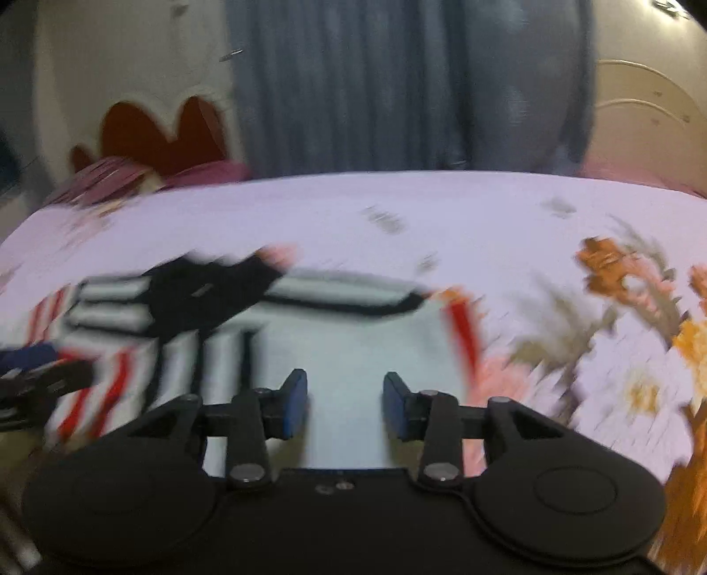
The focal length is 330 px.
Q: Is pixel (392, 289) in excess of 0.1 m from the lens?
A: yep
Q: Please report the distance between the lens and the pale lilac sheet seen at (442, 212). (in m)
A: It's about 0.352 m away.
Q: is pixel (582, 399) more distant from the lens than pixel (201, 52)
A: nope
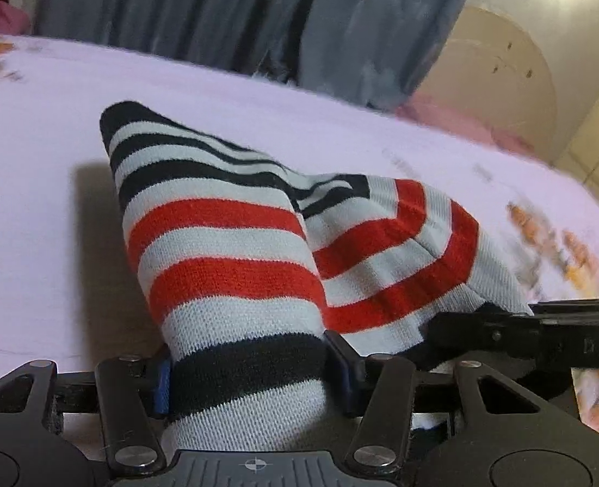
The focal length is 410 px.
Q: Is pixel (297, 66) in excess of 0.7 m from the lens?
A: yep
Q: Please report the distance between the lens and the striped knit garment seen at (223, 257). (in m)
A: It's about 0.139 m away.
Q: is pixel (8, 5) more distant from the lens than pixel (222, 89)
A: yep
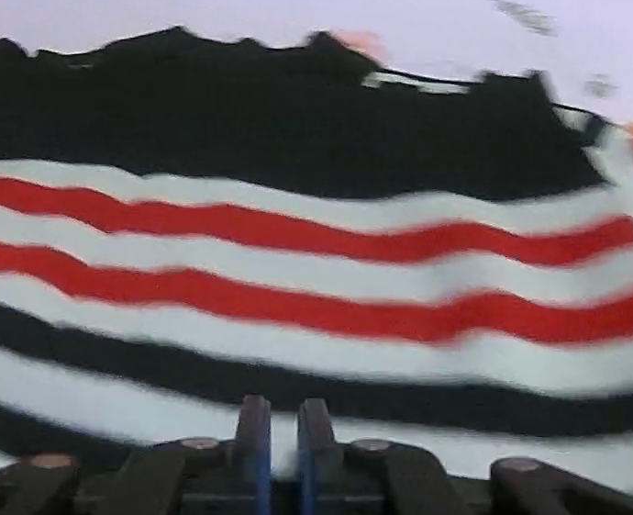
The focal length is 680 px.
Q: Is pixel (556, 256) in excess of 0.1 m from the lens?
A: yep
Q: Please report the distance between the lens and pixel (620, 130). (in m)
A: It's about 0.301 m away.
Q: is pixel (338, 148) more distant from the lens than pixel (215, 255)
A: yep
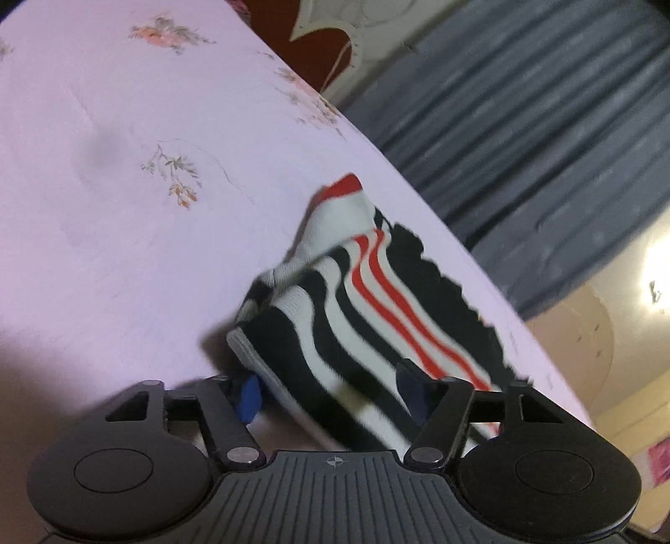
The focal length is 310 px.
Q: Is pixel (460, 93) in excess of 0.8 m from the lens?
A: yep
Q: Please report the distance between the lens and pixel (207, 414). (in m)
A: It's about 0.076 m away.
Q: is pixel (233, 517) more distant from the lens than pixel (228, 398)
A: nope
